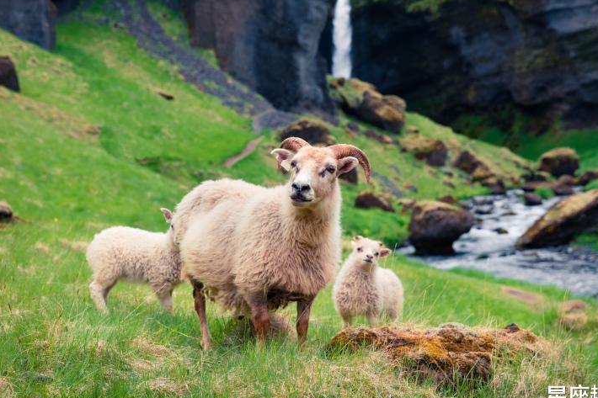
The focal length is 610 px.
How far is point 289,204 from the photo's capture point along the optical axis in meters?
7.48

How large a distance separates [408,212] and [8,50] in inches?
1130

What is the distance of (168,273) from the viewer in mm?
10469

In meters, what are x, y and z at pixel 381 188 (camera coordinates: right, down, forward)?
(6.46, -0.86, 47.50)

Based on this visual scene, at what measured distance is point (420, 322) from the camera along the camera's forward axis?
945cm

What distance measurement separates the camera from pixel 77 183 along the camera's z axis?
87.4 feet

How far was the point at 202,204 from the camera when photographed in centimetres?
866

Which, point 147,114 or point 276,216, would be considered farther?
point 147,114

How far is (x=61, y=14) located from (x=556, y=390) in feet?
179

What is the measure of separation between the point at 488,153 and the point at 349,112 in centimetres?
1691

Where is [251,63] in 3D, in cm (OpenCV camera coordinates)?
(-457, -1305, 5829)

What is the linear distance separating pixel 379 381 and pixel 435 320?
603 cm

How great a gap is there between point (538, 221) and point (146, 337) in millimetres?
31992

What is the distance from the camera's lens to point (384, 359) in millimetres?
6324

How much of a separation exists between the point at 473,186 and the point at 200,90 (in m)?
26.5

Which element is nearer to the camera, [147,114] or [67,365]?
[67,365]

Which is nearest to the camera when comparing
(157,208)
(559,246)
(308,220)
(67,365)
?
(67,365)

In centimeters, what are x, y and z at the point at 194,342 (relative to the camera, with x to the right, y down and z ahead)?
(-131, 179, 758)

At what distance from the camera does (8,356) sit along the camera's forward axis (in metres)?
5.33

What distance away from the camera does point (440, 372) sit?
6393mm

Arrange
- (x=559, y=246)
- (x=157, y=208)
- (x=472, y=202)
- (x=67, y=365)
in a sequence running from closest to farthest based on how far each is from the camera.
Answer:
(x=67, y=365) → (x=157, y=208) → (x=559, y=246) → (x=472, y=202)

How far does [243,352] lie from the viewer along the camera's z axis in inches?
255
